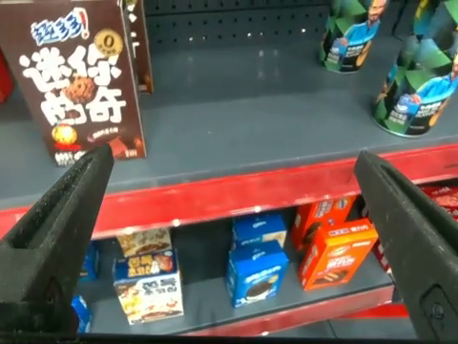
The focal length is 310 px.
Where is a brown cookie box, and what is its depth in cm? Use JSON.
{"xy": [75, 81], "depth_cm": 25.6}
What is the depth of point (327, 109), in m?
0.394
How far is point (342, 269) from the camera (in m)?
0.629
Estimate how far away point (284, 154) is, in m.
0.331
